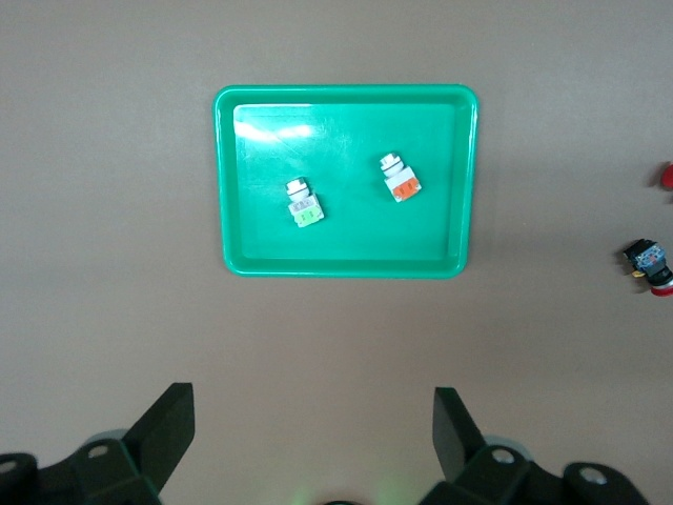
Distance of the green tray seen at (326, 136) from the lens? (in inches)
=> About 21.5 inches from the camera.
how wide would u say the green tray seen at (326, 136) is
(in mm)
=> Roughly 337 millimetres.
